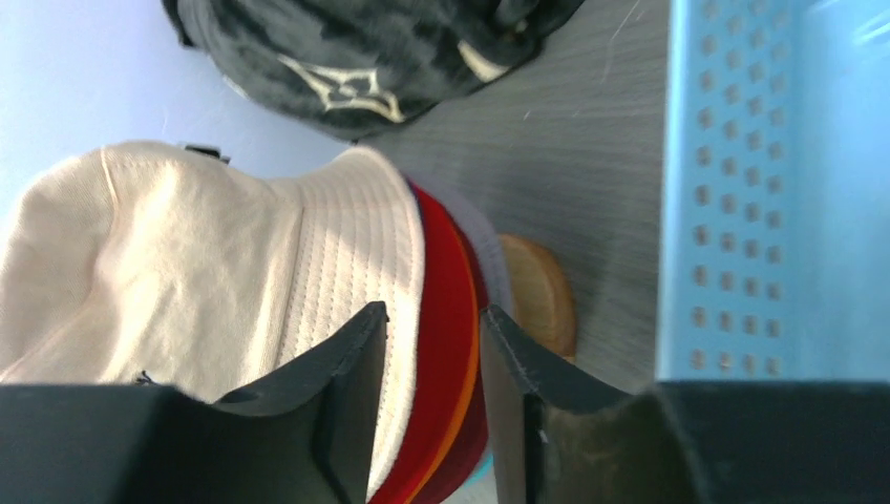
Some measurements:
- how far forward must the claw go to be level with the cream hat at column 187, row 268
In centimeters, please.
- roughly 2.8 centimeters
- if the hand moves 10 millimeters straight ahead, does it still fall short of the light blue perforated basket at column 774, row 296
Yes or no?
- yes
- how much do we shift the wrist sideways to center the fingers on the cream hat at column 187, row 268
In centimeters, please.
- left 9.6 centimeters
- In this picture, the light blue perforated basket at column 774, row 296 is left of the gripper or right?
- right
